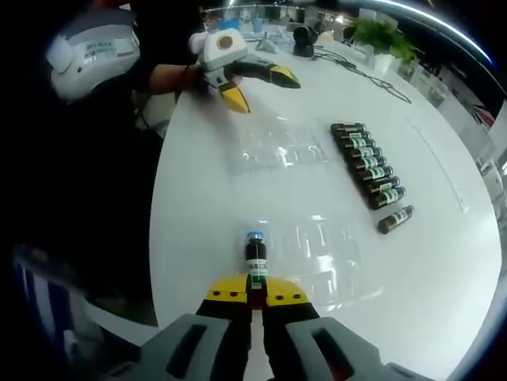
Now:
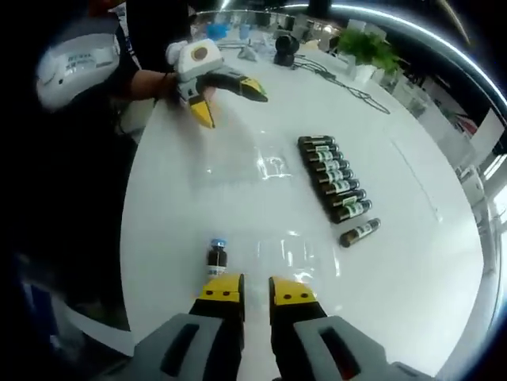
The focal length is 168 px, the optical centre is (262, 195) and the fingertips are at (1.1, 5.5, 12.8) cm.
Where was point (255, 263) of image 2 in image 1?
[295, 253]
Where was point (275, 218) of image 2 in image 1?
[313, 205]
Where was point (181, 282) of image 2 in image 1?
[214, 277]
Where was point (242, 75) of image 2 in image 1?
[271, 63]
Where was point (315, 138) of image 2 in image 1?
[347, 125]
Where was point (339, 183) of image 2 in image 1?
[375, 170]
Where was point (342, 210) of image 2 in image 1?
[380, 196]
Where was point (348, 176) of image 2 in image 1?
[382, 163]
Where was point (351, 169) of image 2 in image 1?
[384, 156]
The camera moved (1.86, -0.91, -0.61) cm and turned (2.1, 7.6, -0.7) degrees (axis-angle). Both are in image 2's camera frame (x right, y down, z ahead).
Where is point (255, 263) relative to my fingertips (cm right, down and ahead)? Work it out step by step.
Same point in image 1: (295, 253)
Lens distortion: too large to triangulate
Depth ≈ 16.0 cm
Right of the camera ≈ -0.7 cm
Down from the camera ≈ 6.9 cm
Offset = (right, down, depth) − fingertips = (-0.7, 6.9, 16.0) − (1.1, 5.5, 12.8) = (-1.8, 1.4, 3.2) cm
Between the fingers? no
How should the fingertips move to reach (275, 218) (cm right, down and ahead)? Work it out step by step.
Same point in image 1: (313, 205)
Lens distortion: too large to triangulate
Depth ≈ 18.9 cm
Right of the camera = (x − centre x) × depth / focal length = (275 − 262) × 18.9 / 168 = 1.5 cm
Down from the camera = (y − centre y) × depth / focal length = (218 − 195) × 18.9 / 168 = 2.6 cm
Offset = (right, down, depth) − fingertips = (1.5, 2.6, 18.9) − (1.1, 5.5, 12.8) = (0.4, -2.9, 6.1) cm
Between the fingers? no
